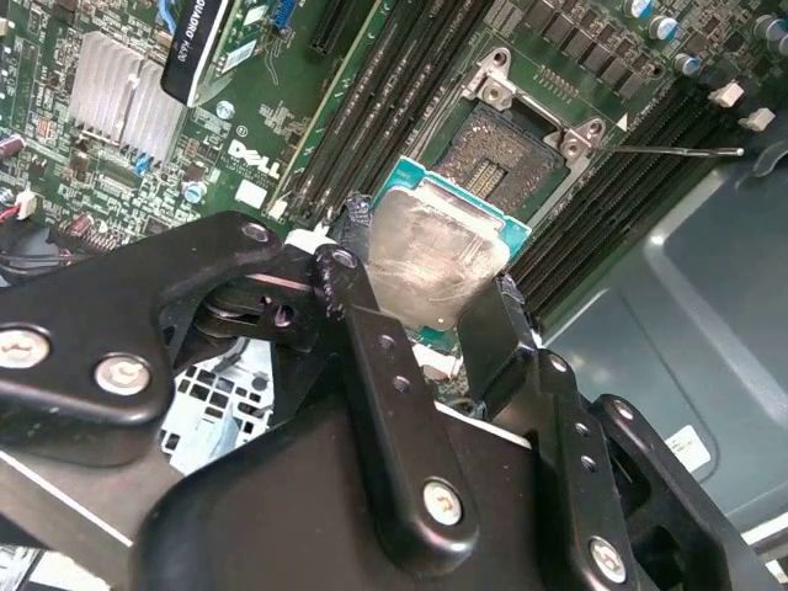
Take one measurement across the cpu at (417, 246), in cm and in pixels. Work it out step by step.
Actual span ~ 4.0 cm
Edges: (371, 218), (482, 285)
Span in pixels = sqrt((482 - 371)**2 + (285 - 218)**2) = 130 px
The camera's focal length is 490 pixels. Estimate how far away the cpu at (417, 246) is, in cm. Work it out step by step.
Distance from the camera = focal length * actual span / span in pixels = 490 * 4.0 / 130 = 15.1 cm
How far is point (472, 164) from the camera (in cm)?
23.3
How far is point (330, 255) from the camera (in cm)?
11.2
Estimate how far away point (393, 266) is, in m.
0.146
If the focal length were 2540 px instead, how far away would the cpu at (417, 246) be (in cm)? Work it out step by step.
Distance from the camera = focal length * actual span / span in pixels = 2540 * 4.0 / 130 = 78.2 cm
